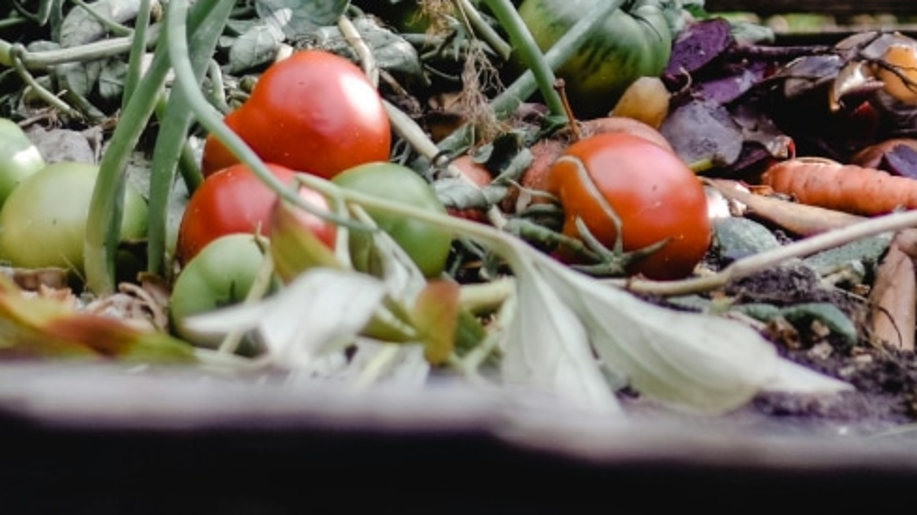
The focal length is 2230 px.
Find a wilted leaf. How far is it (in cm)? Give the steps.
Pixel: (299, 317)
Endpoints: (194, 338), (383, 298)
Size in pixels = √((383 - 194)² + (338 - 298)²) = 193 px
Physical size ≈ 5.9 cm
Depth = focal length × physical size / size in pixels = 2230 × 5.9 / 193 = 68.2 cm
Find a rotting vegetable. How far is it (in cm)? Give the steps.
Pixel: (308, 117)
Endpoints: (207, 143), (385, 107)
Size in pixels = √((385 - 207)² + (143 - 107)²) = 182 px
Physical size ≈ 7.2 cm
Depth = focal length × physical size / size in pixels = 2230 × 7.2 / 182 = 88.2 cm
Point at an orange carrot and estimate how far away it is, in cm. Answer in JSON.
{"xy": [854, 186], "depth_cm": 98.7}
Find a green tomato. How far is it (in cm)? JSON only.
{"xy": [59, 218], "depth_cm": 86.0}
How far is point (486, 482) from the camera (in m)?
0.562
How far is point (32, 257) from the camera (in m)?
0.863
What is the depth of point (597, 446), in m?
0.560
